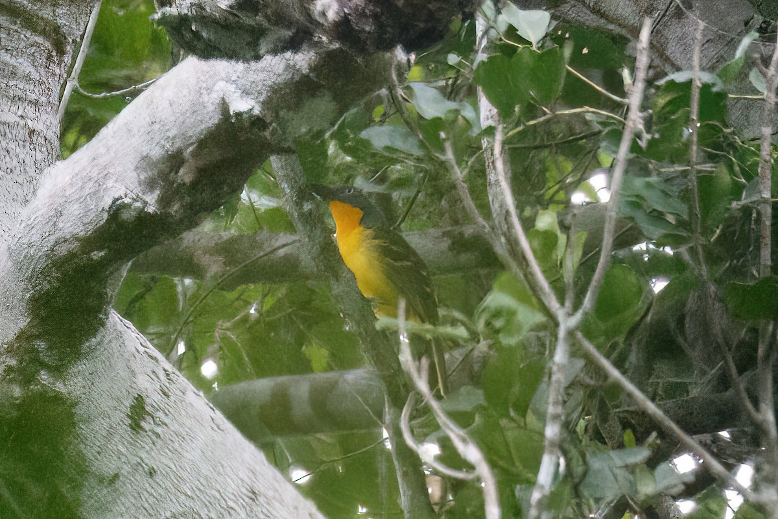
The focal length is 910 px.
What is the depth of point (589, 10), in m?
0.851
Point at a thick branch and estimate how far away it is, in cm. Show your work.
Position in the image: (167, 168)
Edge pixels: (11, 293), (335, 47)
Apparent size = sqrt((335 - 11)**2 + (293 - 47)**2) = 407 px
Real size ~ 30.4 cm
Depth = focal length * real size / apparent size = 910 * 30.4 / 407 = 68.0 cm
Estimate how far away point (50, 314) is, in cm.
67.4
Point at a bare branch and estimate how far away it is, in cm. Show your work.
Position in the image: (619, 172)
Edge pixels: (575, 326), (649, 18)
Apparent size = sqrt((649 - 575)**2 + (326 - 18)**2) = 317 px
Real size ~ 21.0 cm
Depth = focal length * real size / apparent size = 910 * 21.0 / 317 = 60.3 cm
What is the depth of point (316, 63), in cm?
66.6
